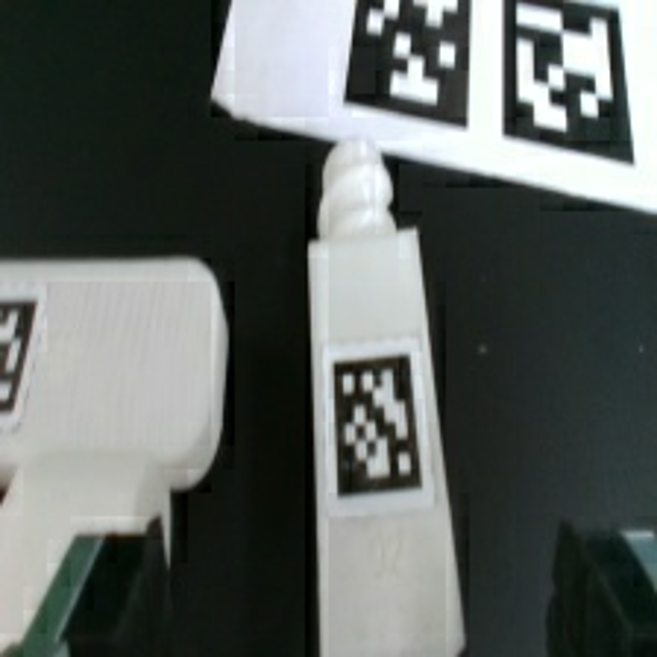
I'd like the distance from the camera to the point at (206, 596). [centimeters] approximately 13.0 cm
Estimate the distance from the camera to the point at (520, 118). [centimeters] approximately 17.4 cm
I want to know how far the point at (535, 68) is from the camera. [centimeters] approximately 18.0 cm
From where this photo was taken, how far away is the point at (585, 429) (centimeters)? approximately 14.2 cm
